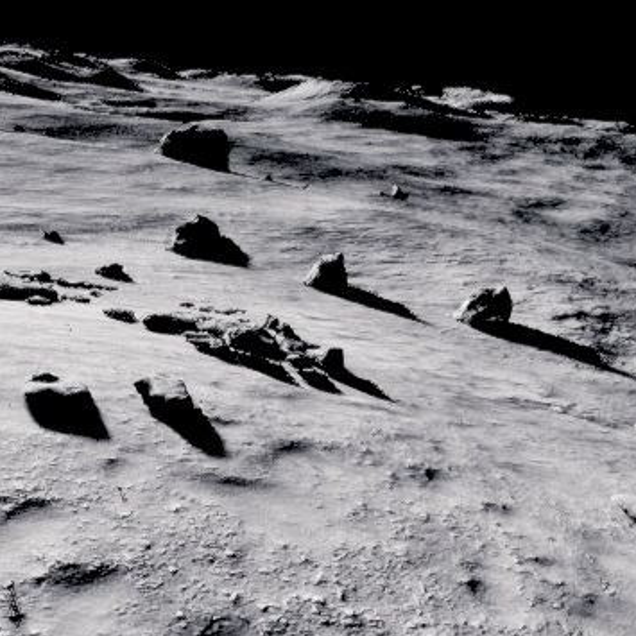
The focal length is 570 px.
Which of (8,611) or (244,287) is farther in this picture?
(244,287)

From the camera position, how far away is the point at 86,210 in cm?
4871

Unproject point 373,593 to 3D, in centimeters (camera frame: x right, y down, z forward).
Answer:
(49, 259, 560)

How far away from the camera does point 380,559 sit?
20.3 feet

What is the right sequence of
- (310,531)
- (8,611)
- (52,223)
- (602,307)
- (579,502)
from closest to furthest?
(8,611), (310,531), (579,502), (602,307), (52,223)

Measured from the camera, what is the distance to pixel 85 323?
13.4m

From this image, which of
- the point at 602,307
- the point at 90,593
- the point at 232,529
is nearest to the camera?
the point at 90,593

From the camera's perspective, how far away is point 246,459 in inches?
300

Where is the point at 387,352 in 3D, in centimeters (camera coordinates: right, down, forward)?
(231, 114, 2022)

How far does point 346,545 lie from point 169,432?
2899 millimetres

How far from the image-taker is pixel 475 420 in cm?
1362

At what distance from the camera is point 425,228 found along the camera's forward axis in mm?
59850

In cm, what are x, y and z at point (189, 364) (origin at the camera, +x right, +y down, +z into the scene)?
(-265, 93, 1144)

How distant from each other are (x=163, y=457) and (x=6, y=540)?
243 centimetres

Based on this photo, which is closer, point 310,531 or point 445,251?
point 310,531

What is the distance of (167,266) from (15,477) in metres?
28.9

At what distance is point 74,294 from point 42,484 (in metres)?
15.5

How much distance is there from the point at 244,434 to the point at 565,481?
235 inches

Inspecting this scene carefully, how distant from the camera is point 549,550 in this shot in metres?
7.52

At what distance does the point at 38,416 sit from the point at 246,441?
2.84 meters

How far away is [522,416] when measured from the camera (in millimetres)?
15652

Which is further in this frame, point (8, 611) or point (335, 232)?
point (335, 232)

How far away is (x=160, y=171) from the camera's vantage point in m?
75.6
